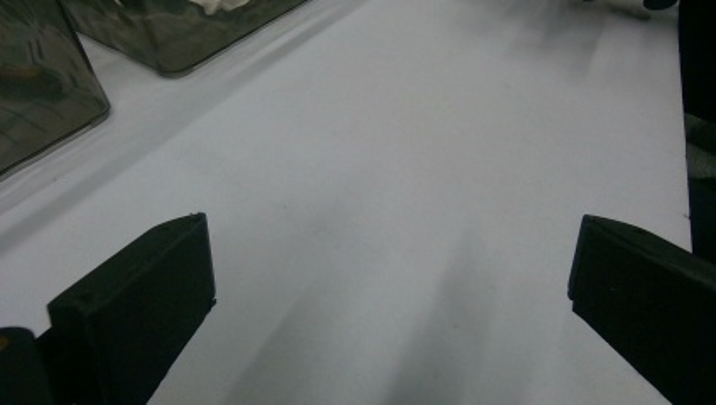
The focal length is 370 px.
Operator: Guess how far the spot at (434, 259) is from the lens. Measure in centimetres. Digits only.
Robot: 14.9
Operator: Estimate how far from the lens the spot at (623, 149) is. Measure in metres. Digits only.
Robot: 0.207
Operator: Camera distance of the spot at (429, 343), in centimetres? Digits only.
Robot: 12.8
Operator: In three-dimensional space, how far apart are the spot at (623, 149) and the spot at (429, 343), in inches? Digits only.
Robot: 6.7
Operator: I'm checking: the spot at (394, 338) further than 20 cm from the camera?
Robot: no
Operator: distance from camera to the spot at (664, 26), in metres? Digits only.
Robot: 0.321
